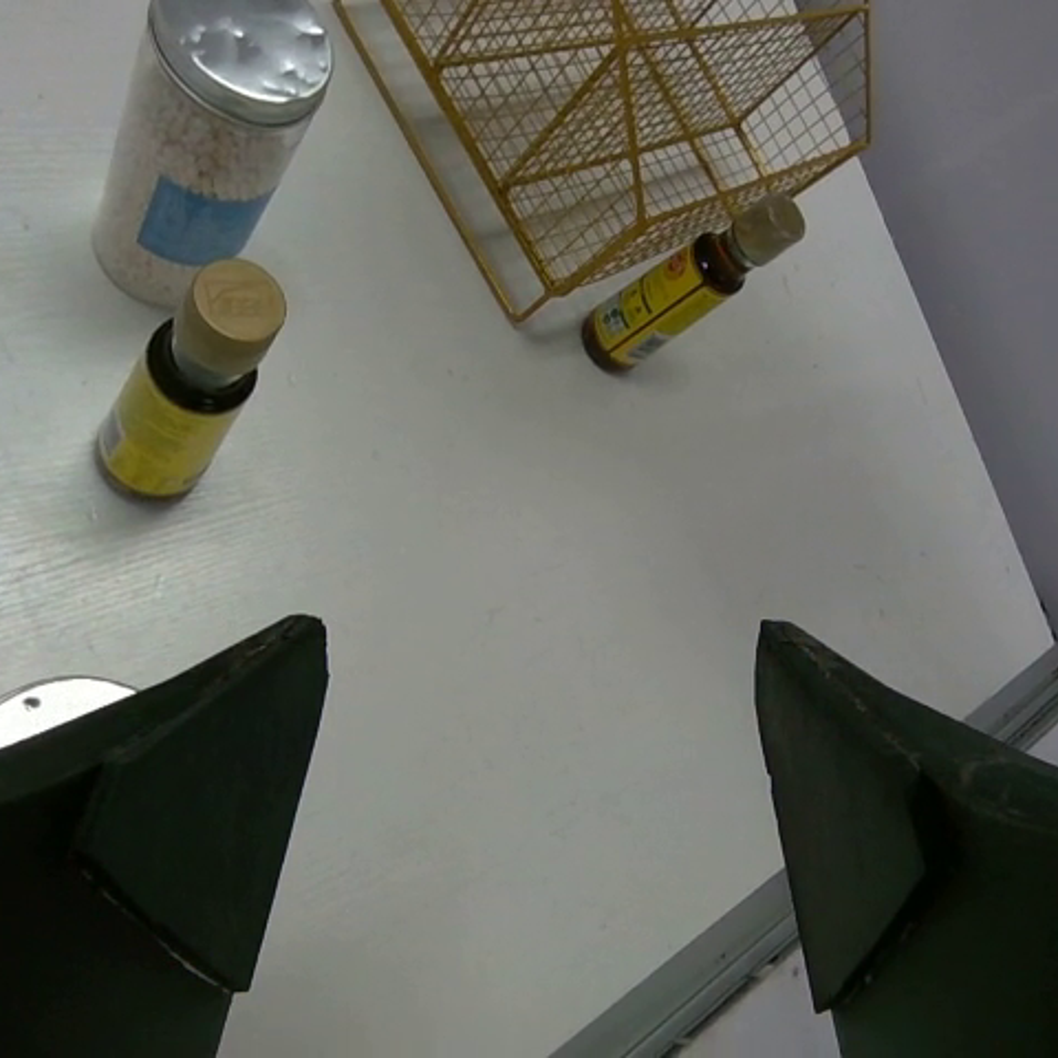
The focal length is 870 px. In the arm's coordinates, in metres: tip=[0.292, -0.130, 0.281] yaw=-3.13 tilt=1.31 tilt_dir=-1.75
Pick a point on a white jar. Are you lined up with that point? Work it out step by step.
White jar: pixel (228, 71)
Spot straight below the gripper: (187, 768)
Offset right in the image ~ -0.054 m (measured parallel to the ground, though from here the point appears right of the landing spot)
Offset up in the image ~ 0.201 m
Image right, in the arm's axes = (cos(yaw), sin(yaw)) = (cos(-3.13), sin(-3.13)) = (-1.000, -0.012)
Image up, in the arm's axes = (-sin(yaw), cos(yaw)) = (0.012, -1.000)
Move = offset right * image right + offset up * image up = -0.054 * (-1.000, -0.012) + 0.201 * (0.012, -1.000) = (0.056, -0.200) m
Target = tip + move = (0.292, -0.130) + (0.056, -0.200) = (0.348, -0.330) m
Length of the move = sqrt(0.056**2 + (-0.200)**2) = 0.208 m
Lined up (within 0.02 m)? 0.208 >= 0.02, so no
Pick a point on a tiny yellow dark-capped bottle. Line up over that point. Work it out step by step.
Tiny yellow dark-capped bottle: pixel (624, 329)
Spot straight below the gripper: (187, 768)
Offset right in the image ~ 0.192 m
Offset up in the image ~ 0.259 m
Image right, in the arm's axes = (cos(yaw), sin(yaw)) = (cos(-3.13), sin(-3.13)) = (-1.000, -0.012)
Image up, in the arm's axes = (-sin(yaw), cos(yaw)) = (0.012, -1.000)
Move = offset right * image right + offset up * image up = 0.192 * (-1.000, -0.012) + 0.259 * (0.012, -1.000) = (-0.189, -0.261) m
Target = tip + move = (0.292, -0.130) + (-0.189, -0.261) = (0.103, -0.391) m
Length of the move = sqrt((-0.189)**2 + (-0.261)**2) = 0.322 m
Lined up before the move (within 0.02 m)? 0.322 >= 0.02, so no
